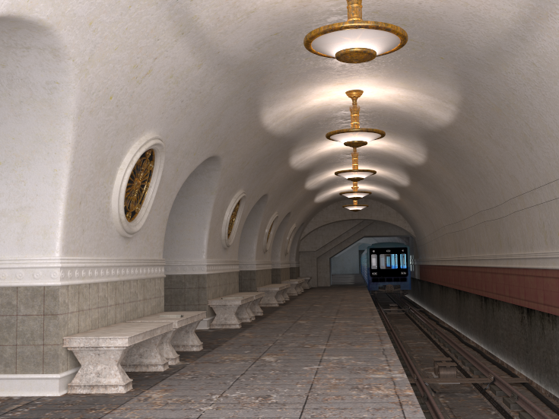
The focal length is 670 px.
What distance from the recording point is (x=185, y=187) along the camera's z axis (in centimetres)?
1182

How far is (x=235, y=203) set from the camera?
13346 millimetres

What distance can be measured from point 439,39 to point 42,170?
490cm

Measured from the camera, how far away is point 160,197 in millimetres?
8942

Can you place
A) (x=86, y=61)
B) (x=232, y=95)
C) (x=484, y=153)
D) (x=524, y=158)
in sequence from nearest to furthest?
(x=86, y=61)
(x=232, y=95)
(x=524, y=158)
(x=484, y=153)

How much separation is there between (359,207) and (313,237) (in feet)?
20.8

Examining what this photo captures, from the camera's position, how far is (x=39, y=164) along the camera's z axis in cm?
612

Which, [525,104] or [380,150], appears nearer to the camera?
[525,104]

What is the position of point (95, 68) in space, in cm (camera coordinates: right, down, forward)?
(-156, -120, 578)

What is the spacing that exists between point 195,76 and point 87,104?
1.94 meters

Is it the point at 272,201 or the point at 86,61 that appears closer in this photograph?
the point at 86,61

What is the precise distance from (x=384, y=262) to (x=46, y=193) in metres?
28.8

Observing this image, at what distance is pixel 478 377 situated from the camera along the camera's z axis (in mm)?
12045

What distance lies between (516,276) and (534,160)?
131 inches

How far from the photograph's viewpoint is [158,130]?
7.86 meters

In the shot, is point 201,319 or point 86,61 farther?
point 201,319

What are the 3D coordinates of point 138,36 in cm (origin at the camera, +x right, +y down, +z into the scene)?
(-125, -153, 604)

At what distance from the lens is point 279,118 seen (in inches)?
461

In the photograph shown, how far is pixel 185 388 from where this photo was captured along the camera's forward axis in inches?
245

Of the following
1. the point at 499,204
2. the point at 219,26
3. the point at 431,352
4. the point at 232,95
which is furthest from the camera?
the point at 431,352

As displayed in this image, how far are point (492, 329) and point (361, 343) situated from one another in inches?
265

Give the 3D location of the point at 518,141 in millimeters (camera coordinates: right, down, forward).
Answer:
(3459, -992, 9648)

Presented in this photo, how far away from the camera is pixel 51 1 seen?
15.5 feet
